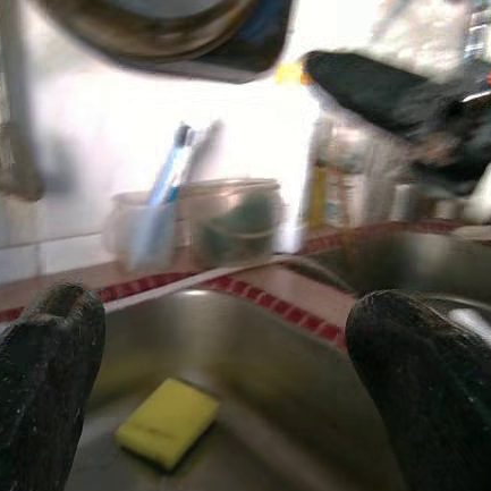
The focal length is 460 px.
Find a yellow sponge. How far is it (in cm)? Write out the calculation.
Position in the image: (170, 420)
Edge pixels: (139, 455), (196, 389)
Span in pixels = sqrt((196 - 139)^2 + (455 - 389)^2) = 87 px
Real span ≈ 9.5 cm
Distance from the camera = focal length * real span / span in pixels = 460 * 9.5 / 87 = 50.2 cm
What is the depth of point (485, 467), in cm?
6.1
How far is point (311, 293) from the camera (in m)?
0.477
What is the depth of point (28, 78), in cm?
41.4
